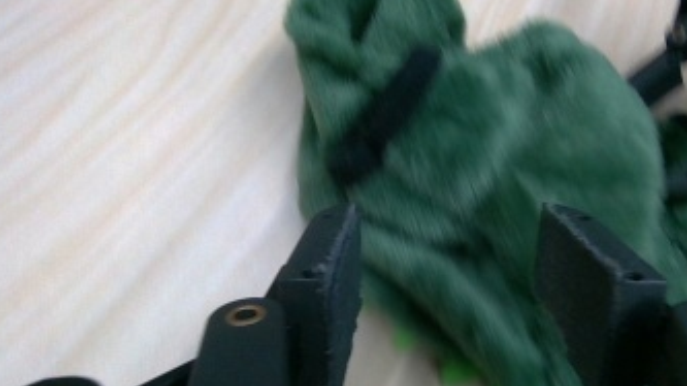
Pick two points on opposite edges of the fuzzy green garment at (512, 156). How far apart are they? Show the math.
Actual span ≈ 11.9 cm
Opposite edges: (404, 327), (584, 45)
Apparent span = √((584 - 404)² + (327 - 45)²) = 335 px
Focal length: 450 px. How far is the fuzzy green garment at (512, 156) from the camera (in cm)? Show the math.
Depth = focal length · actual span / apparent span = 450 · 11.9 / 335 = 16.0 cm
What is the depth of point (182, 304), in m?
0.161
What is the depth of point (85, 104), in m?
0.197
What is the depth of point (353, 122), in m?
0.161
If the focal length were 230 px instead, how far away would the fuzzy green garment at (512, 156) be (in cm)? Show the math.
Depth = focal length · actual span / apparent span = 230 · 11.9 / 335 = 8.2 cm
